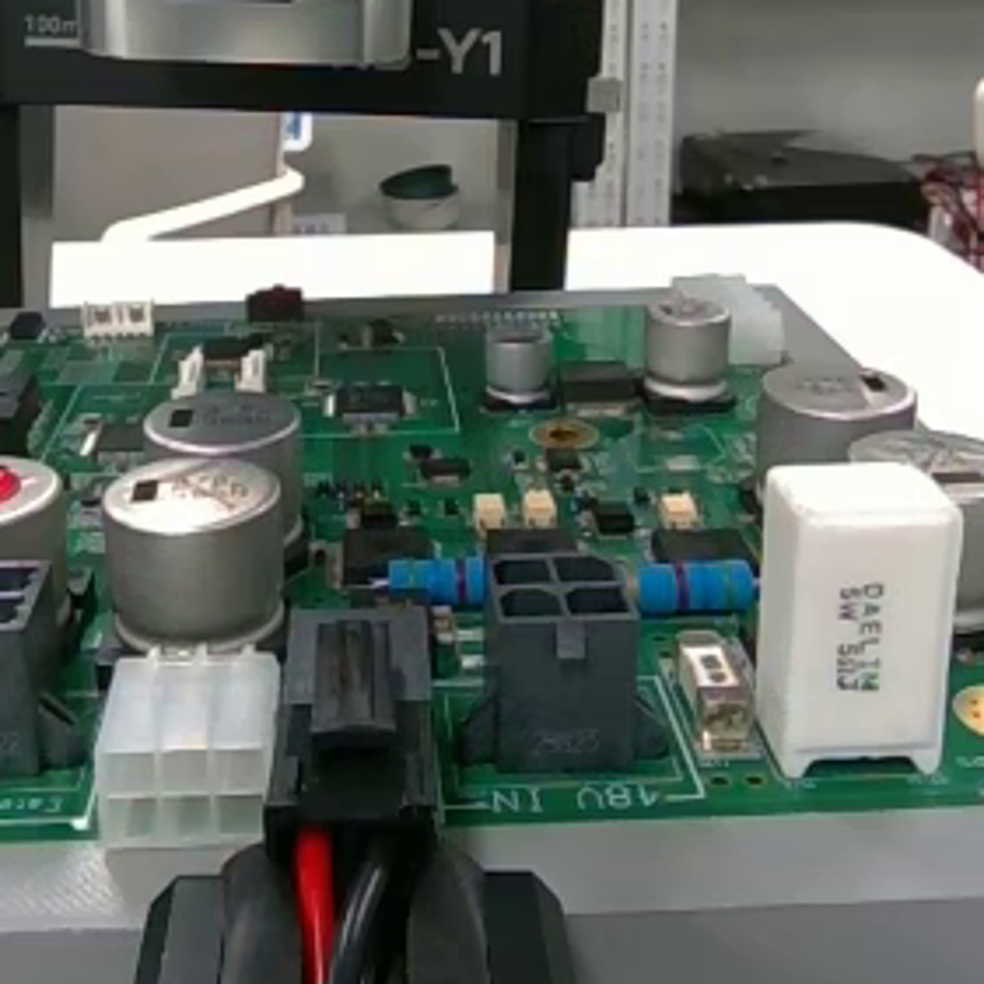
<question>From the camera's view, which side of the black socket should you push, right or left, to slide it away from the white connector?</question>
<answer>Left</answer>
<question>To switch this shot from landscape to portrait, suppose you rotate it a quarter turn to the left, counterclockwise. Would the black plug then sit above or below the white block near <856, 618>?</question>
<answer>Below</answer>
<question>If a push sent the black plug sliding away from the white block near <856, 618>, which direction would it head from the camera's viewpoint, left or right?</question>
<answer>Left</answer>
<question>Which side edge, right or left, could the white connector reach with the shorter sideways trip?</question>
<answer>Left</answer>
